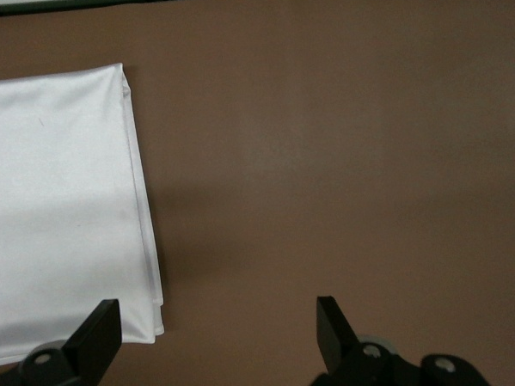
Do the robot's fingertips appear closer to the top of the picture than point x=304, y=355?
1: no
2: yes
2: yes
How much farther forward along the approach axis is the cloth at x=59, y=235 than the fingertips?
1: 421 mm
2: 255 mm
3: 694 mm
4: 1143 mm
2: 255 mm
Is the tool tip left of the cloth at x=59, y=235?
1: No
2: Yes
1: No
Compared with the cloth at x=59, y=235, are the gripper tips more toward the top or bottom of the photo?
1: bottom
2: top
1: bottom
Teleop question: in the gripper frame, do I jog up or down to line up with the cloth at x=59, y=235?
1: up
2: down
2: down
